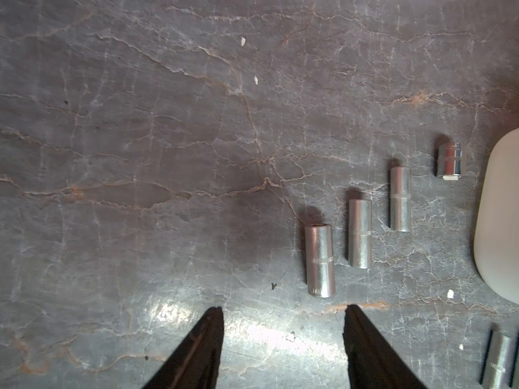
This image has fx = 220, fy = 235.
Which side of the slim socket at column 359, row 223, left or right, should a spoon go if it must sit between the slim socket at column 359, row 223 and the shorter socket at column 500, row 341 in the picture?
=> right
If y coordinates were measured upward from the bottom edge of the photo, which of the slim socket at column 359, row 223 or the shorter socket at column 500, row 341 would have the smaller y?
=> the shorter socket
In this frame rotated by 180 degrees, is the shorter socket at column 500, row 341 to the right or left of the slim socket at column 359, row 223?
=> left
